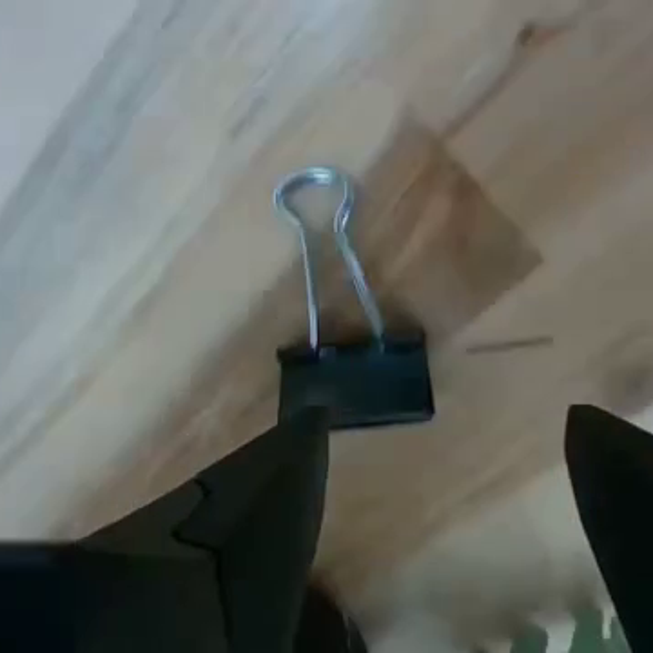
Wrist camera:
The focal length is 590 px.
the small black binder clip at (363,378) relative to gripper = Left by 1.8 cm; up by 0.3 cm; forward by 1.9 cm.
